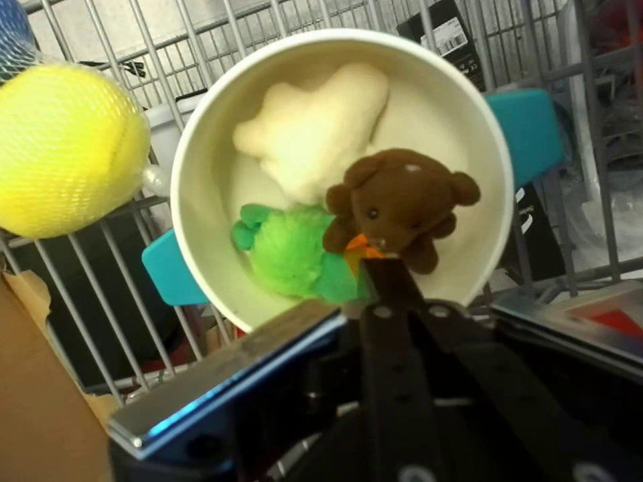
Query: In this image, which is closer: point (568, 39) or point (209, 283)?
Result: point (209, 283)
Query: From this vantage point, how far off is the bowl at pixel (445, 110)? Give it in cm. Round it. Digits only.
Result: 18
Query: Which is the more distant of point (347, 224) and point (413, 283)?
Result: point (347, 224)
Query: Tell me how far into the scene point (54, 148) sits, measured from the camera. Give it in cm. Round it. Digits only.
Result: 19
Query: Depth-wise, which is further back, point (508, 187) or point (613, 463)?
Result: point (508, 187)
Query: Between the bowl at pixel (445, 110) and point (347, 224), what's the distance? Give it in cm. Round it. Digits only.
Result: 5
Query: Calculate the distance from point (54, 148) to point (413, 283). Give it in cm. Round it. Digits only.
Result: 15
